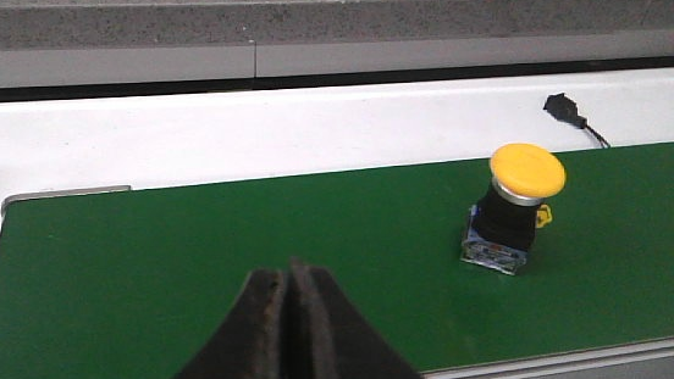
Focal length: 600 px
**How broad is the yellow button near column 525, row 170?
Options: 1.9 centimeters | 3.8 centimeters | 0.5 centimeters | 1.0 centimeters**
3.8 centimeters

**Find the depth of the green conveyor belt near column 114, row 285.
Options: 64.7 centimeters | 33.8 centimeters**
33.8 centimeters

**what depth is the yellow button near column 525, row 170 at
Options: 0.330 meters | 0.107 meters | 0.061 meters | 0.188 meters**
0.330 meters

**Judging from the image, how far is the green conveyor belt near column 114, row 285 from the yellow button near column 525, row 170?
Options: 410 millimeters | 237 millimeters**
237 millimeters

